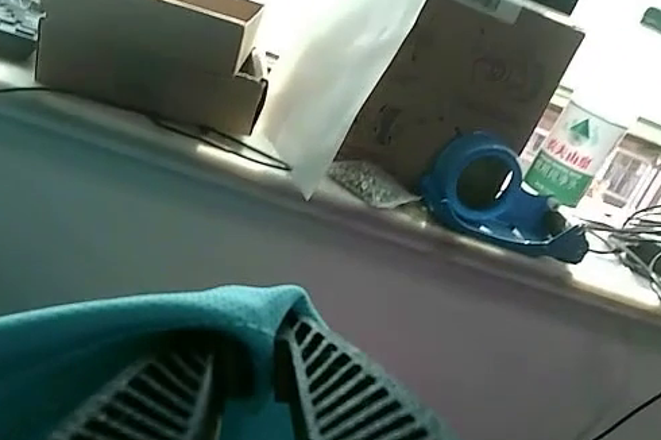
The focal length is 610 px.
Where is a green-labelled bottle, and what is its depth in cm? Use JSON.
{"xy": [575, 157], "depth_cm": 60.0}
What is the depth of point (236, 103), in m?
0.56
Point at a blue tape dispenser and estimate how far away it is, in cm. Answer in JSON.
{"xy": [499, 190], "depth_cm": 60.8}
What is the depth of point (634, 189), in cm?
80.2
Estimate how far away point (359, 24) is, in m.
0.54
